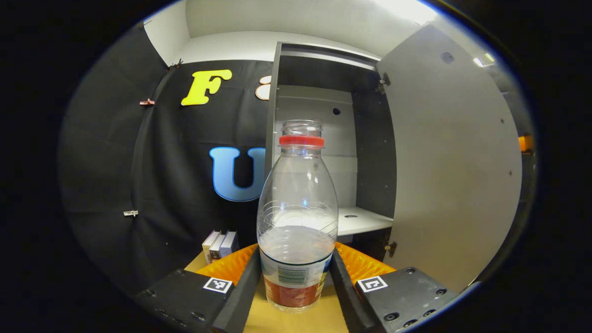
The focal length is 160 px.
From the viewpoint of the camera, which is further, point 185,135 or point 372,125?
point 185,135

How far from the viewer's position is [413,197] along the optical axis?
1.069ft

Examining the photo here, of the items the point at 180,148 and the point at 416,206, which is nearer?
the point at 416,206

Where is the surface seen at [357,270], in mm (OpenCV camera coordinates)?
(41, 78, 80)

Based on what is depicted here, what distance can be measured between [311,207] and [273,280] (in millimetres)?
81

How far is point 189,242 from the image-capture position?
65.5cm

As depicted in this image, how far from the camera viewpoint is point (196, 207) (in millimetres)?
689

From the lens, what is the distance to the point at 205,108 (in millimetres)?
738

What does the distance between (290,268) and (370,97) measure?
66.8cm

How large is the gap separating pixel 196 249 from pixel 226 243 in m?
0.491

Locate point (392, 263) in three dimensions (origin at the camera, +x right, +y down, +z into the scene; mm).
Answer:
(297, 331, 335)

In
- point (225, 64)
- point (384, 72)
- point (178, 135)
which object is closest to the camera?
point (384, 72)

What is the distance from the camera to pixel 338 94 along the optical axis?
2.322ft

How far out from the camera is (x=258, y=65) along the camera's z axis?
33.23 inches

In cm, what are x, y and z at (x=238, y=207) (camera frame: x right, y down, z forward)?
(-28.5, 22.9, 73.9)

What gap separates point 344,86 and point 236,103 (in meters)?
0.575

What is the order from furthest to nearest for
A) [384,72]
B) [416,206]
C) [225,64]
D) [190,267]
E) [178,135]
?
[225,64] > [178,135] > [190,267] > [384,72] > [416,206]

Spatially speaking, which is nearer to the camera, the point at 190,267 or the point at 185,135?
the point at 190,267

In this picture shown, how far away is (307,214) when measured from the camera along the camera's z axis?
0.310 feet

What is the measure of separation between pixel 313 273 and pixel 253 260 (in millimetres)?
47

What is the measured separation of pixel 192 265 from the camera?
0.488 metres

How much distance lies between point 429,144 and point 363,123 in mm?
371

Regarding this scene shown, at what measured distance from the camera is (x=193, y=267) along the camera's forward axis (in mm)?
478
